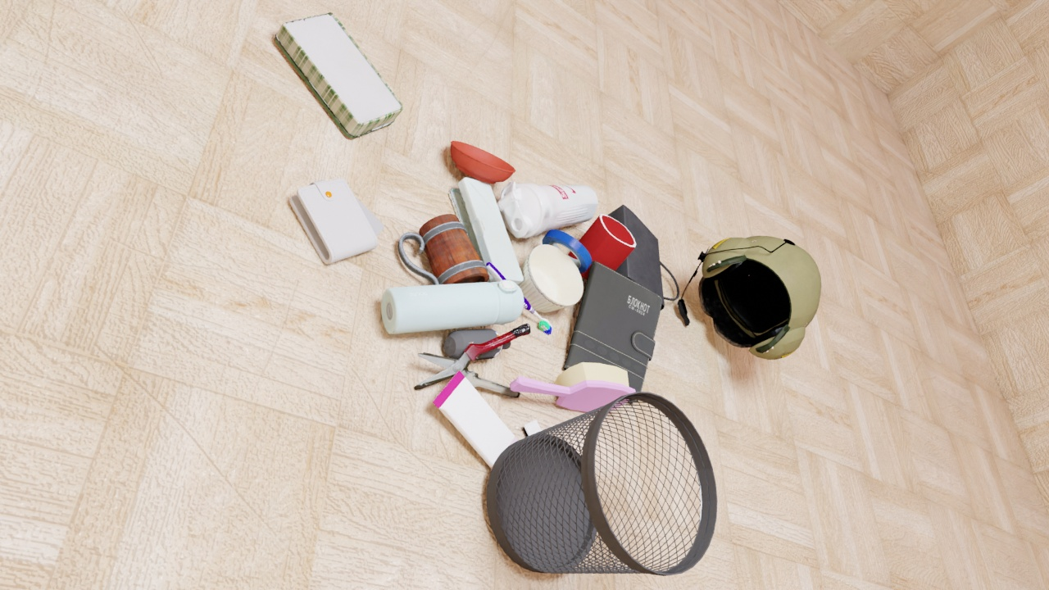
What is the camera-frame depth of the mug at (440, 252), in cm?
114.6
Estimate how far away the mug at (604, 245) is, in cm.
137.8
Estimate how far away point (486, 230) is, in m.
1.217
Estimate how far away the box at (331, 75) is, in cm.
120.7
